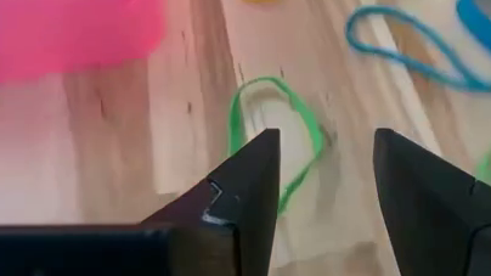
wrist camera: gripper needs up or down to point at the translucent pink bin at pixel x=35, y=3?
up
Does the translucent pink bin lie on the left-hand or right-hand side of the gripper?
left
